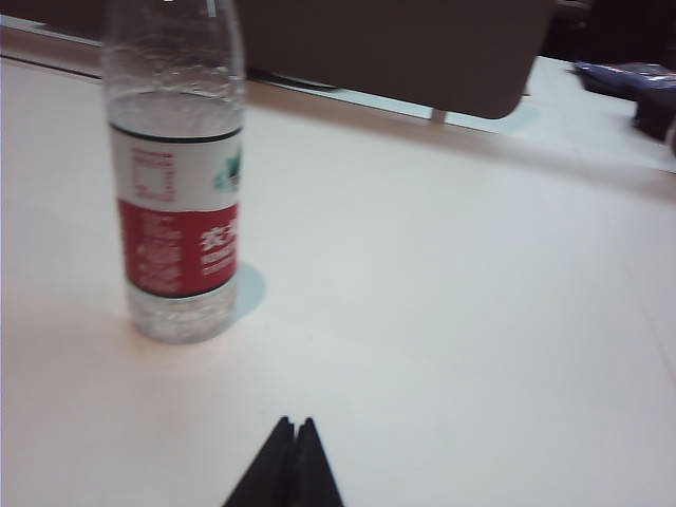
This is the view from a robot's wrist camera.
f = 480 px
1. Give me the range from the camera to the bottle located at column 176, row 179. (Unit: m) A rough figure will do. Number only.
0.23
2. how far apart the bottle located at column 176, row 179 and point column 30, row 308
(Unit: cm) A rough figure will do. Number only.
15
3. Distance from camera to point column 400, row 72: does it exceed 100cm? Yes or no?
No.
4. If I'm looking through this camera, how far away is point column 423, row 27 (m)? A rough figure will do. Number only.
0.62
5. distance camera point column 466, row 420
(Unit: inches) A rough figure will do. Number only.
11
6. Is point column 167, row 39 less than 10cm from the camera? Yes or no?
No.
